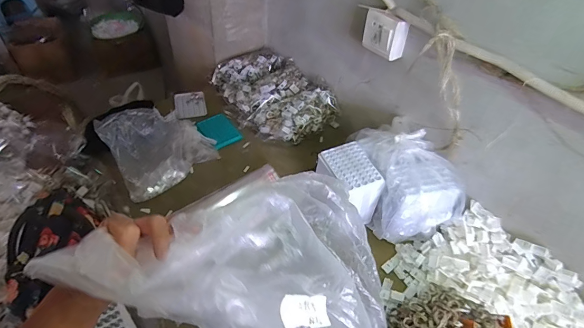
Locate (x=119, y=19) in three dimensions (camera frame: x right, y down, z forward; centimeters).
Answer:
(-117.0, -98.0, 235.9)

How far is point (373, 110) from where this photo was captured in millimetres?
911

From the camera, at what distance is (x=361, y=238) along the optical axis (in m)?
0.47

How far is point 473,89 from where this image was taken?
650mm

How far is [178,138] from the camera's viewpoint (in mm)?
880

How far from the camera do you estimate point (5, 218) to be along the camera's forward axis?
784 millimetres

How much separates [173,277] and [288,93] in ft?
2.58

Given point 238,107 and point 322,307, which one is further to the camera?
point 238,107

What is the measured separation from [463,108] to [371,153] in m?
0.20

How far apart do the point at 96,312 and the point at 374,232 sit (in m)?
0.58

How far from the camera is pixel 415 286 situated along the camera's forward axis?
705 mm

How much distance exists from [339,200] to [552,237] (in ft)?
1.52

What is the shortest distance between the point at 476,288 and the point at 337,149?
0.38m

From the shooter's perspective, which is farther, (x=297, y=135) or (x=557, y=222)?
(x=297, y=135)

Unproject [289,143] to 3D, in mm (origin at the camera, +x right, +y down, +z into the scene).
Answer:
(-7, -59, 987)

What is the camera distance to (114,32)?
2346 mm

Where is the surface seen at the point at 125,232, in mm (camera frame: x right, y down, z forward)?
(-158, 65, 332)

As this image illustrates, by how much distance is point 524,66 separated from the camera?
0.57m

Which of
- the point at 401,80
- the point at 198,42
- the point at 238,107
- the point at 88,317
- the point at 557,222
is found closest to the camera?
the point at 88,317

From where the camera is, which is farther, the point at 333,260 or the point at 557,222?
the point at 557,222

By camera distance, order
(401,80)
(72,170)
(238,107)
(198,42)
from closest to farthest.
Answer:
(401,80), (72,170), (238,107), (198,42)

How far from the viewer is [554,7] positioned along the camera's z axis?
517 millimetres
